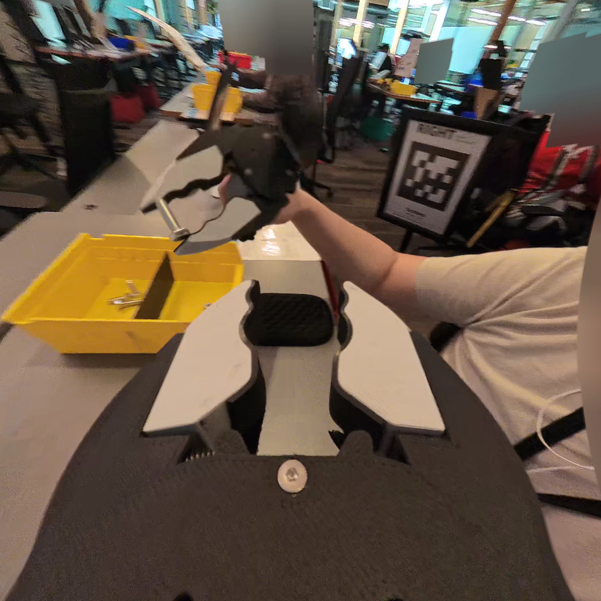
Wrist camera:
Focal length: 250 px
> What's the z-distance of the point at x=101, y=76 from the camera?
Approximately 95.5 centimeters.
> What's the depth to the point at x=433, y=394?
Approximately 7.0 centimeters.
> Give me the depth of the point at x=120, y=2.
Approximately 383.0 centimeters.
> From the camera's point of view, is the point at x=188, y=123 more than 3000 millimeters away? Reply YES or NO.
NO.
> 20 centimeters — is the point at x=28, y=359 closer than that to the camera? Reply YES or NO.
NO.
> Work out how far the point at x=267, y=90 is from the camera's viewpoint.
Approximately 173.5 centimeters.
